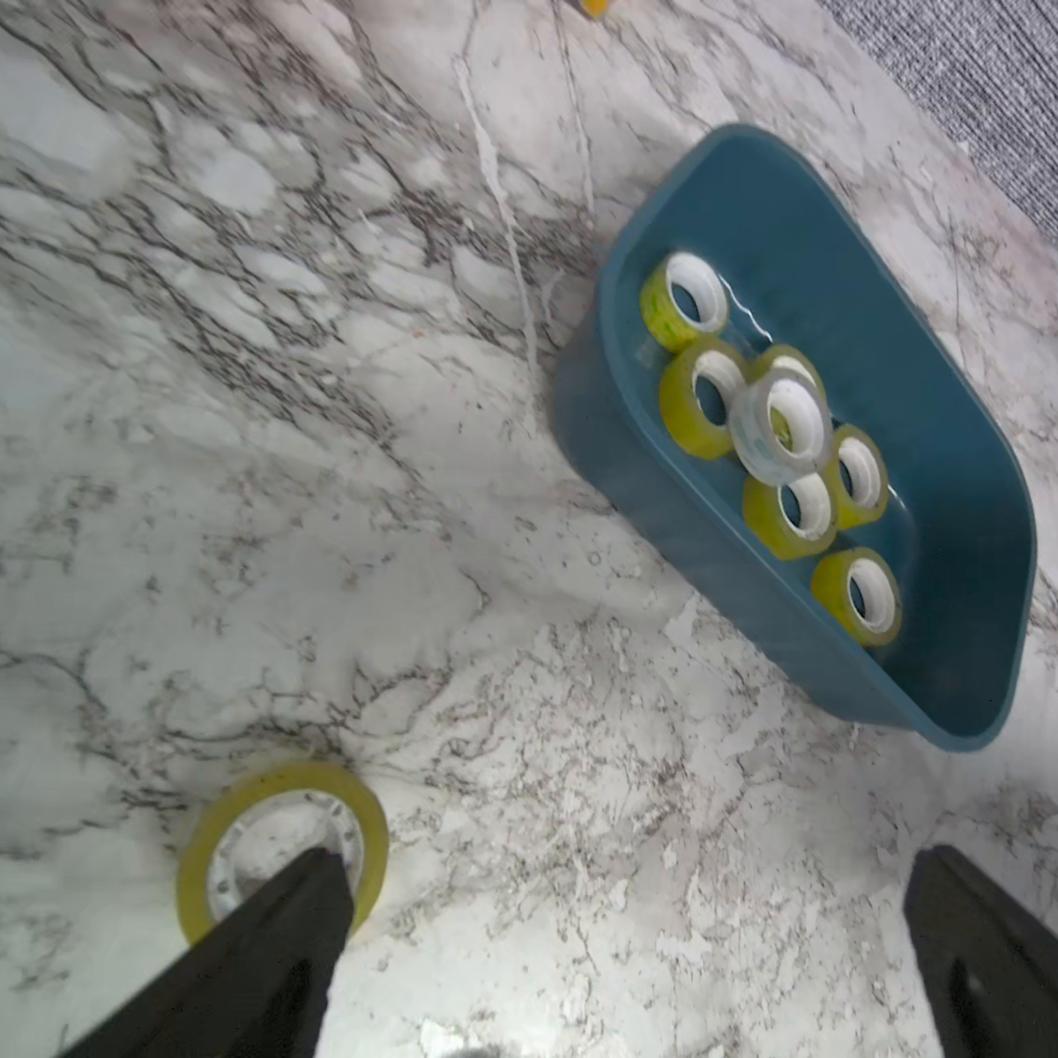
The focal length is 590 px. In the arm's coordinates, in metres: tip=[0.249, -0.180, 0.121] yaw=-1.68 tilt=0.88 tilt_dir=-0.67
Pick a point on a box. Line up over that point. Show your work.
Box: at (945, 368)
Going straight down, the gripper lands at: (426, 787)
Error right in the picture ≈ 0.214 m
Error up in the picture ≈ 0.166 m
Picture right, in the arm's axes = (cos(yaw), sin(yaw)) = (cos(-1.68), sin(-1.68)) = (-0.109, -0.994)
Picture up, in the arm's axes = (-sin(yaw), cos(yaw)) = (0.994, -0.109)
Move = error right × picture right + error up × picture up = 0.214 × (-0.109, -0.994) + 0.166 × (0.994, -0.109) = (0.142, -0.231) m
Goal = tip + move = (0.249, -0.180) + (0.142, -0.231) = (0.391, -0.411) m
Distance to move = √(0.142² + (-0.231)²) = 0.271 m
Lined up to begin with (within 0.02 m)? 0.271 ≥ 0.02, so no
